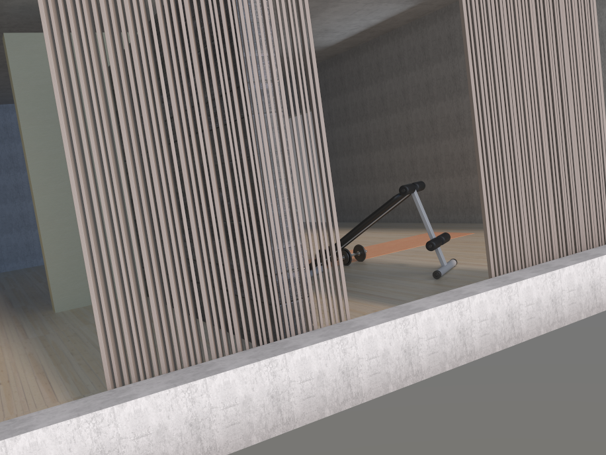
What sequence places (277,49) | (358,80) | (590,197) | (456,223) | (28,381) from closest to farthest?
(277,49) < (28,381) < (590,197) < (456,223) < (358,80)

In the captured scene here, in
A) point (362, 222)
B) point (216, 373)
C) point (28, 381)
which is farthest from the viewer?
point (362, 222)

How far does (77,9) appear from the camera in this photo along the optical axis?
6.92ft

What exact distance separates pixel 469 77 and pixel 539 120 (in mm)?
567

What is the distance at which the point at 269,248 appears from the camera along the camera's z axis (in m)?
2.50

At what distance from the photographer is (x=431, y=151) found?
807 centimetres

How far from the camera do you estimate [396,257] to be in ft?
18.9

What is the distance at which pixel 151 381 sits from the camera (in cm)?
219

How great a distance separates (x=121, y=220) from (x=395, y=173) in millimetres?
6976

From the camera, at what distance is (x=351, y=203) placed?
32.7ft

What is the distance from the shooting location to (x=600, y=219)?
11.9 feet

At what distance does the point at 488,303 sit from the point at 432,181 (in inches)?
215

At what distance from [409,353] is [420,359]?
75 millimetres

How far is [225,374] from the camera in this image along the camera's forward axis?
2.18 m

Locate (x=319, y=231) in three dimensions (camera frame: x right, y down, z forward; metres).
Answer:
(0.08, 0.02, 2.62)

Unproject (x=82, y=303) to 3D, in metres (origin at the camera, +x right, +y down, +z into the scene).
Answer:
(-2.06, 0.71, 5.48)

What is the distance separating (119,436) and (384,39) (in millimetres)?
7608

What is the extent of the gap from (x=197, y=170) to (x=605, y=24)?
16.5 ft

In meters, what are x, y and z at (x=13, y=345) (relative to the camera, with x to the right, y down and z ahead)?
(-2.12, 0.86, 4.29)

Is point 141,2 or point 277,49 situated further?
point 277,49

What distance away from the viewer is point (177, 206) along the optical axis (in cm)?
233

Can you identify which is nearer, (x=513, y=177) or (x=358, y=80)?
(x=513, y=177)

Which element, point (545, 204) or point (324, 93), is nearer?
point (545, 204)
